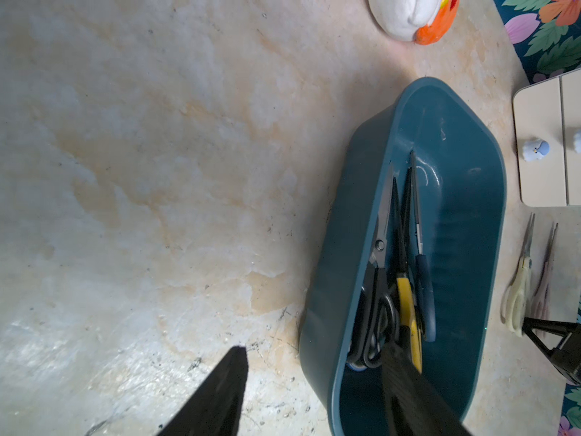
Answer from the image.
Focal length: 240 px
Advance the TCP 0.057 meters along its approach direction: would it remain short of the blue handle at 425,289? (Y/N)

Y.

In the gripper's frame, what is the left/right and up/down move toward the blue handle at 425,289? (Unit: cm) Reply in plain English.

In the tool frame, pointing the fingers straight at the blue handle at 425,289 calls for a shift of 9.3 centimeters right and 5.9 centimeters down.

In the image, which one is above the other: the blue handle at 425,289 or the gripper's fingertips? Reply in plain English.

In the image, the blue handle at 425,289 is above the gripper's fingertips.

